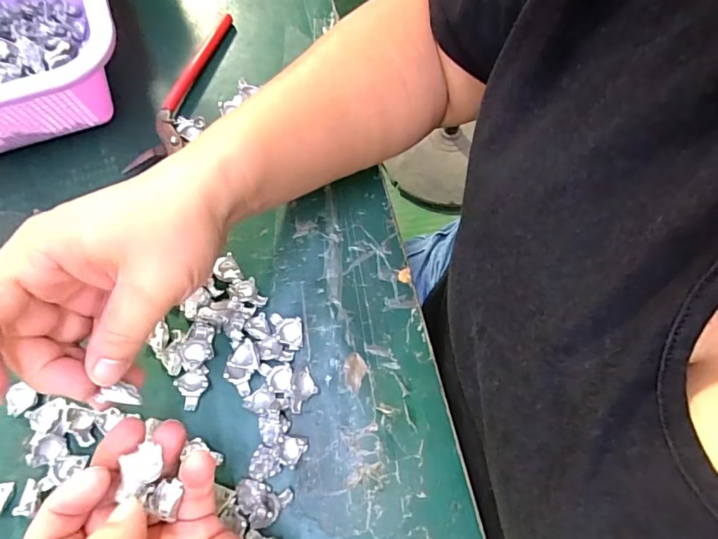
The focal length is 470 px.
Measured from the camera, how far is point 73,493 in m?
0.186

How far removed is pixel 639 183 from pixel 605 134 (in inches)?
0.90

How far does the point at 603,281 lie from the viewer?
6.84 inches

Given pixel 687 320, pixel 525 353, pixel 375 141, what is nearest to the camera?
pixel 687 320

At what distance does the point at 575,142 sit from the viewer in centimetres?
18.9

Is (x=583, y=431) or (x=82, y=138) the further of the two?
(x=82, y=138)

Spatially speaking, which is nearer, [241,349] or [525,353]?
[525,353]

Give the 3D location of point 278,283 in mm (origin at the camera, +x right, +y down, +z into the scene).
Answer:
(-51, 9, 293)

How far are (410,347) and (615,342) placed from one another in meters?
0.129

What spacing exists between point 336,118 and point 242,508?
21.5cm

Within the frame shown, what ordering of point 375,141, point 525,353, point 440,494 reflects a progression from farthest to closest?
point 375,141
point 440,494
point 525,353

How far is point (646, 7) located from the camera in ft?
0.558

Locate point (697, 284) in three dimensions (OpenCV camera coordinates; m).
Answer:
(0.112, 0.005, 0.155)

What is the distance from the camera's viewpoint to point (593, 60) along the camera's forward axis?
189mm

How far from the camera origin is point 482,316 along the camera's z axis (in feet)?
0.734

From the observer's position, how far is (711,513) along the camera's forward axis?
0.465 ft

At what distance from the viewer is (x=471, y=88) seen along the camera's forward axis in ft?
0.945

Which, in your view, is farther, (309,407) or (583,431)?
(309,407)

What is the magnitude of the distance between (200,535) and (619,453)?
176 millimetres

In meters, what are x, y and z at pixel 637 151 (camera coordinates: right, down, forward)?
(0.102, -0.043, 0.170)

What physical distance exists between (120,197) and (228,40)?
0.209 m

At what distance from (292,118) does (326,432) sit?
174 mm

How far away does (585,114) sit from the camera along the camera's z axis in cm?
19.0
